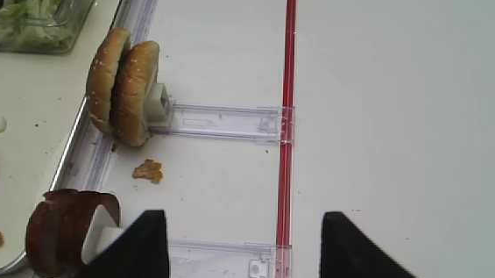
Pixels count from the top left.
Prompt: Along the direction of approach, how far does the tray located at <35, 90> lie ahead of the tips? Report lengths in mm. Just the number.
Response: 249

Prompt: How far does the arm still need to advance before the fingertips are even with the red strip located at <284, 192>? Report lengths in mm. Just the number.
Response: 174

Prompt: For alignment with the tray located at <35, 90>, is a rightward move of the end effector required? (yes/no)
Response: No

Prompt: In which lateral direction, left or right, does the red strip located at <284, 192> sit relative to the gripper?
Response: right

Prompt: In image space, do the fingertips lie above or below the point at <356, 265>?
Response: Above

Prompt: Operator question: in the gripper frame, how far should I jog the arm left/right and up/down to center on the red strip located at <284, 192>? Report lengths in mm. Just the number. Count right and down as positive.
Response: 31, 95

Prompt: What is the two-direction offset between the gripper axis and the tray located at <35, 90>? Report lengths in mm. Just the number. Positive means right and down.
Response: -177, 39

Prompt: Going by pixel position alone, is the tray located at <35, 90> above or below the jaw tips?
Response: Above

